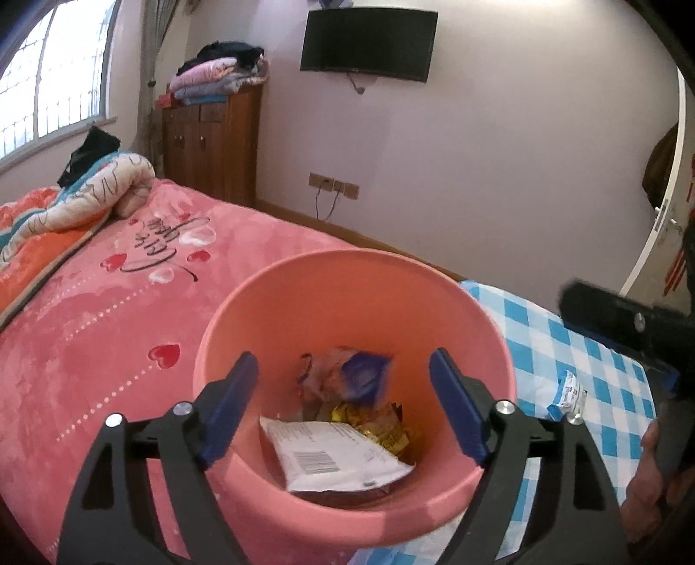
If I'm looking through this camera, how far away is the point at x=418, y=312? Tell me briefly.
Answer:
Estimated at 24.2 cm.
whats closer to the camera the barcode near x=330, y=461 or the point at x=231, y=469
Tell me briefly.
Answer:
The point at x=231, y=469 is nearer.
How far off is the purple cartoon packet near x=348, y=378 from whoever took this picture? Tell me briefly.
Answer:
25.5 cm or so.
